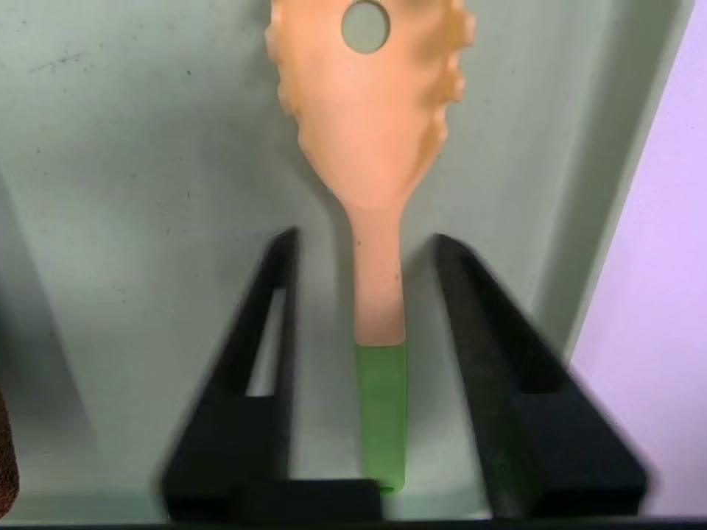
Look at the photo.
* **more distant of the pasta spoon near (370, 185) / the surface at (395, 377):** surface at (395, 377)
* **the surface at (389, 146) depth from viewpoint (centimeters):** 9.8
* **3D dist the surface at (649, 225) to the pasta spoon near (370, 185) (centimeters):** 7.6
